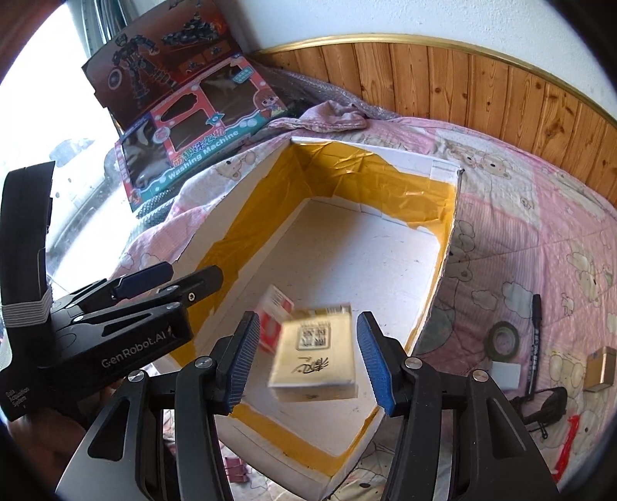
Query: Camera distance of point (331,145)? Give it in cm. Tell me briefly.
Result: 27.2 centimeters from the camera.
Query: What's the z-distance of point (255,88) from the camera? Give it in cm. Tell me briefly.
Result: 50.4 centimeters.
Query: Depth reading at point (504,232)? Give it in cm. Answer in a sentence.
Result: That's 26.3 centimeters.
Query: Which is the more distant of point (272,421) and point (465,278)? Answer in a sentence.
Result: That would be point (465,278).
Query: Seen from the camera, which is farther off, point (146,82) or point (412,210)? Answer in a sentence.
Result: Point (146,82), it's more distant.
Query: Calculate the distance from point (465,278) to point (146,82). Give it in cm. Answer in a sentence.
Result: My estimate is 88.6 centimeters.
